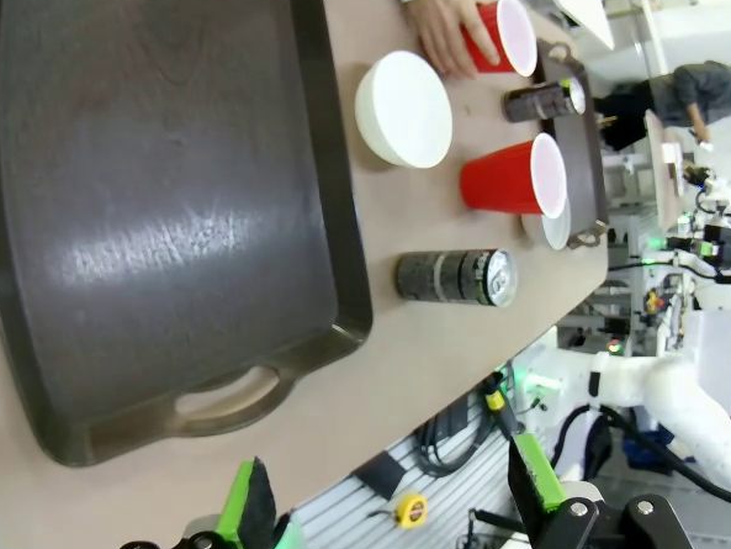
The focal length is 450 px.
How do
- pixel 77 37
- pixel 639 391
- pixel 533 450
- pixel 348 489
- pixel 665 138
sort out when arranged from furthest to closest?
pixel 665 138 > pixel 639 391 > pixel 348 489 > pixel 77 37 > pixel 533 450

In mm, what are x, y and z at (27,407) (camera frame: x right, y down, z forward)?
(-195, 75, 197)

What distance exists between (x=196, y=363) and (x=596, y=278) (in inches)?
35.28

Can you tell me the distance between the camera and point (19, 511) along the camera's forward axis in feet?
0.657

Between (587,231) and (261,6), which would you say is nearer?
(261,6)

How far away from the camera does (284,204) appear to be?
352 mm

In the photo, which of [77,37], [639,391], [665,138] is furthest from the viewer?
[665,138]

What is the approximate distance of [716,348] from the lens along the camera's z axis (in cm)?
210.5

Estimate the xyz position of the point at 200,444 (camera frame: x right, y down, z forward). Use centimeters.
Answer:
(-12.4, 12.7, 30.4)

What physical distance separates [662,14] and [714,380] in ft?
10.523

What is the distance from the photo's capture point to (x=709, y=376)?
2094 mm

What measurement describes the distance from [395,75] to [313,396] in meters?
0.295

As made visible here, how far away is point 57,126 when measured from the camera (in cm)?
22.6

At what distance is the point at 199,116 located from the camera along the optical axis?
297 mm

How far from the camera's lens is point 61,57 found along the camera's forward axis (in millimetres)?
221

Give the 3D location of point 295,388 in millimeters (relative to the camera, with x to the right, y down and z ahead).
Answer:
(-54, 86, 332)

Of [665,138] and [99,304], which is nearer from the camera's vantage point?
[99,304]

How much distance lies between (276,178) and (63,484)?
0.280 m

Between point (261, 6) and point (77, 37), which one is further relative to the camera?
point (261, 6)

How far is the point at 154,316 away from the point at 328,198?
0.573ft

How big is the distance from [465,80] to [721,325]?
264.5 cm

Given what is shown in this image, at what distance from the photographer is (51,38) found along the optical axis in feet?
0.701

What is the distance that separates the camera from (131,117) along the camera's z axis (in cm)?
26.1
